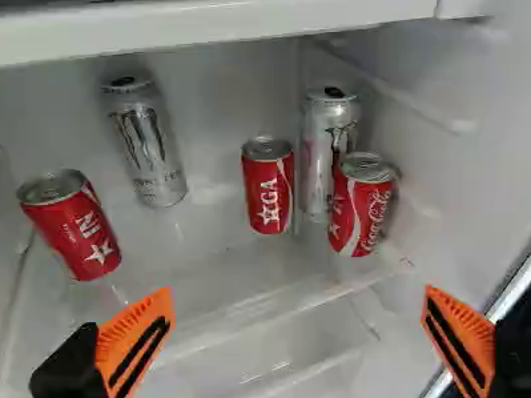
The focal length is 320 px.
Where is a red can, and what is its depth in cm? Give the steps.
Pixel: (73, 230)
Opposite edges: (45, 175), (96, 277)
Span in pixels = √((96 - 45)² + (277 - 175)²) = 114 px
Physical span ≈ 10.8 cm
Depth = focal length × physical span / span in pixels = 320 × 10.8 / 114 = 30.3 cm
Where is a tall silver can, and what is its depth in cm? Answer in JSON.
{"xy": [147, 145], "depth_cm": 35.5}
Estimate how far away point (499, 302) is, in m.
0.27
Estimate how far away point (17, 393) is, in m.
0.27
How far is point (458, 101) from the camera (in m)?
0.24
